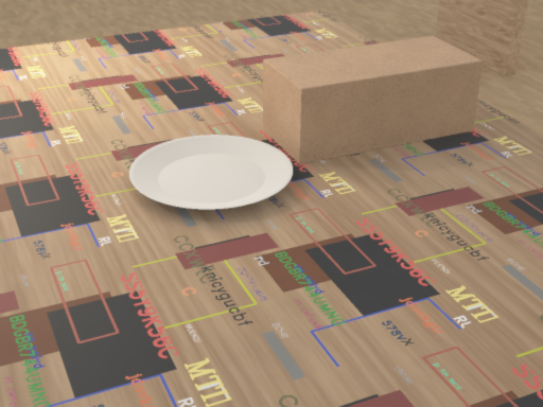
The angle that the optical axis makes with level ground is 30 deg.
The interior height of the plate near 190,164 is 1.0 centimeters.
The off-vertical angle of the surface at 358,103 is 0 deg.
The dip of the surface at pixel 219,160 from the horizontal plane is 0 deg.
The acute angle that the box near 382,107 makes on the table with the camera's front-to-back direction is 66 deg.
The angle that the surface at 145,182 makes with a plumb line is 70 deg.
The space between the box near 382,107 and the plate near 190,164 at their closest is 1.4 centimeters.
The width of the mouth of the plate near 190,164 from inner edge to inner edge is 16.0 centimeters.
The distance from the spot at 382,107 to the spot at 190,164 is 21.4 centimeters.
